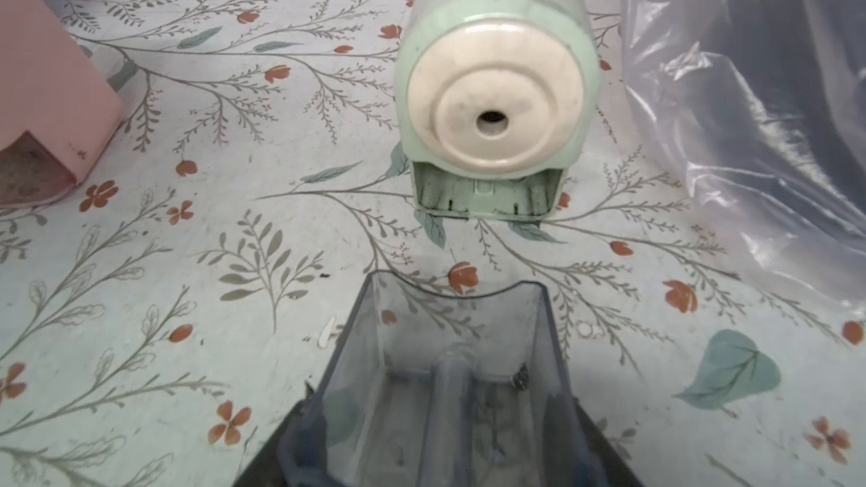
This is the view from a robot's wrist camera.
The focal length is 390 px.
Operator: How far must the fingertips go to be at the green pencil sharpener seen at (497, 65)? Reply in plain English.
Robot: Distance from the fingertips to the green pencil sharpener seen at (497, 65): 8.3cm.
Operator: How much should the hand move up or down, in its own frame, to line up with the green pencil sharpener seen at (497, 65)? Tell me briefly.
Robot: Move the gripper 7.4cm up.
